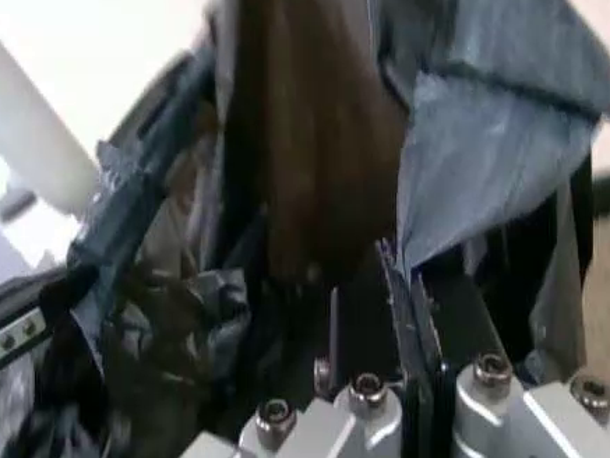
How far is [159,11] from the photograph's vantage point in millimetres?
551

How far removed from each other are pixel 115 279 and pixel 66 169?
86.2cm

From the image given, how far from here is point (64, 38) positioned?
1.981 ft

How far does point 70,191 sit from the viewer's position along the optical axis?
103.6 cm

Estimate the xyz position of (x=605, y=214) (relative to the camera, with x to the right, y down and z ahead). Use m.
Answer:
(0.375, -0.014, 0.533)

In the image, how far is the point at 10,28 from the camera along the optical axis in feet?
2.02

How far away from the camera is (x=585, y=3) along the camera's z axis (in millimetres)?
423

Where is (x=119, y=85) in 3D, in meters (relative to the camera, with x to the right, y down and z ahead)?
(-0.244, -0.141, 0.625)

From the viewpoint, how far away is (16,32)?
2.021 feet

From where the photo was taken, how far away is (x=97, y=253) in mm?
257

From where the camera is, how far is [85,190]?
3.373 ft

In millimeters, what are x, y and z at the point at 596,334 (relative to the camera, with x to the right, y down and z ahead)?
(326, 88, 471)

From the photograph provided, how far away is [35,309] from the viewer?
0.747ft
